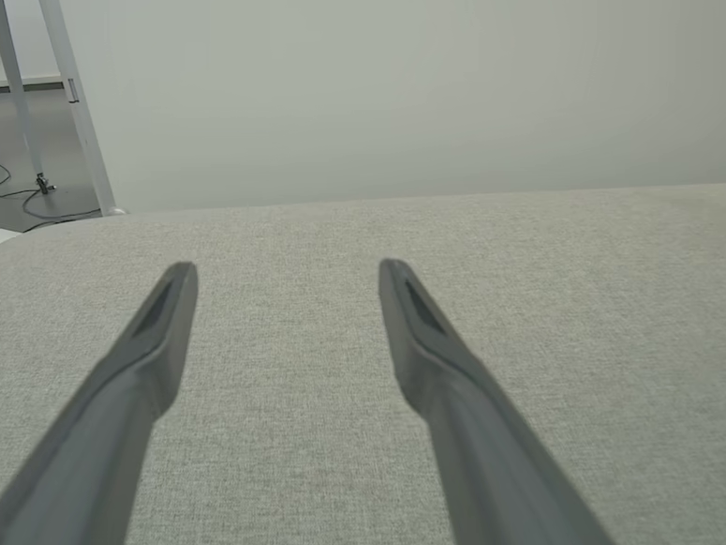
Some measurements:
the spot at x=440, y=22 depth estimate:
0.54 m.
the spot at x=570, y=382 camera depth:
0.26 m.
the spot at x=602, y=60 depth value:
0.62 m.
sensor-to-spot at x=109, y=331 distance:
0.28 m.
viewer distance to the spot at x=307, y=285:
0.32 m.
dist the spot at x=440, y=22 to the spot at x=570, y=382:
0.45 m.
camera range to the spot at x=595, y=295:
0.32 m.
